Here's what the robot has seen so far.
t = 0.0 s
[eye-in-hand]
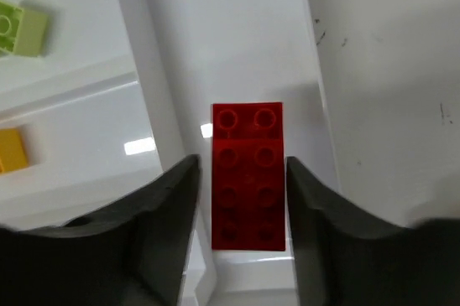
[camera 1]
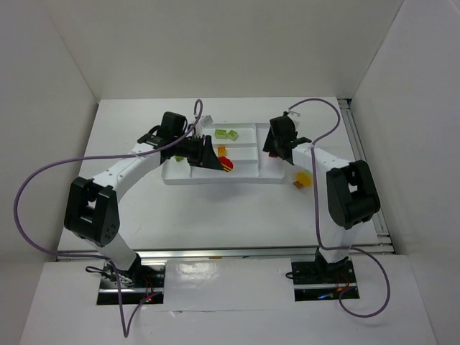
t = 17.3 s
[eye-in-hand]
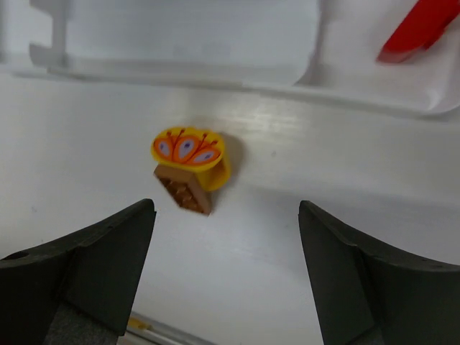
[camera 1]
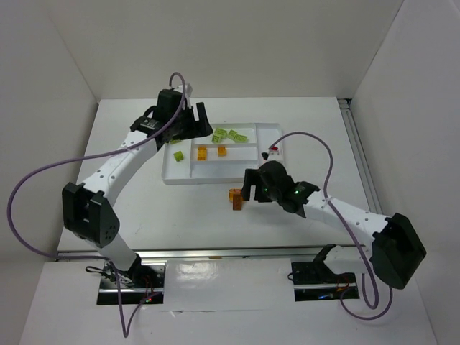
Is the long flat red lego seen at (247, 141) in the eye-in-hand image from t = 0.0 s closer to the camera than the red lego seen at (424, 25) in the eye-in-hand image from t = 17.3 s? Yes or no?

Yes.

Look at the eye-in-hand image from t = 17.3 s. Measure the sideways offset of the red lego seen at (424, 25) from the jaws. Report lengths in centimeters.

11.6 centimeters right.

